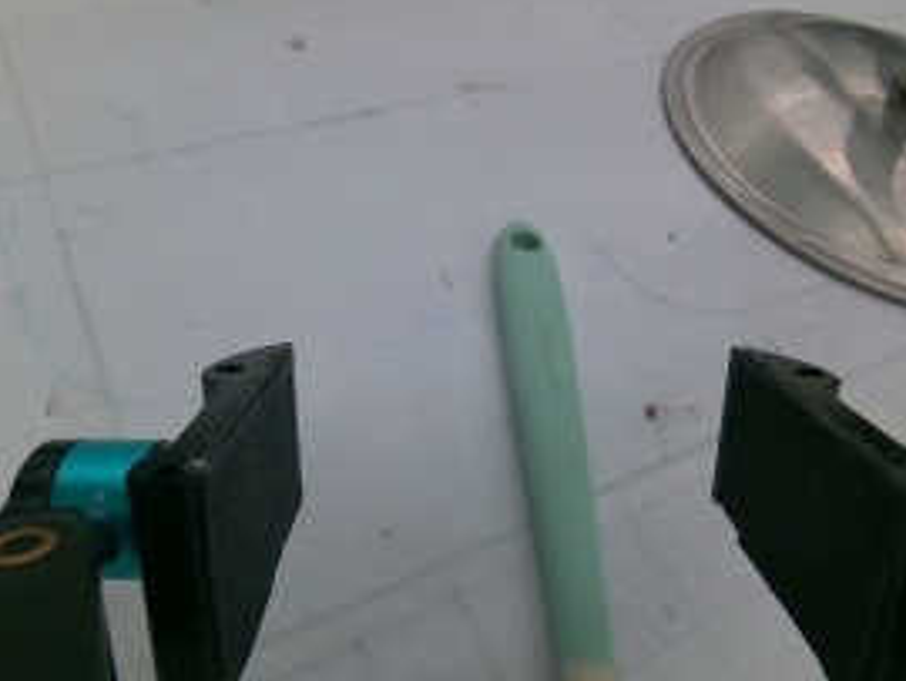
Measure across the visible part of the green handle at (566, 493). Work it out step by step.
True size ≈ 1.3 cm
Endpoints: (527, 500), (590, 490)
Apparent size = √((590 − 527)² + (500 − 490)²) = 64 px
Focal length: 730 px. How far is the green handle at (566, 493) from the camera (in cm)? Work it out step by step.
Distance = focal length × true size ÷ apparent size = 730 × 1.3 ÷ 64 = 14.8 cm
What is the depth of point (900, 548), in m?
0.068
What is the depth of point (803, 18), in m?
0.268
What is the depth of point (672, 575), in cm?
14.1
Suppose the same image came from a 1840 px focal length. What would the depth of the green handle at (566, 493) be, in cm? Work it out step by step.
Distance = focal length × true size ÷ apparent size = 1840 × 1.3 ÷ 64 = 37.4 cm
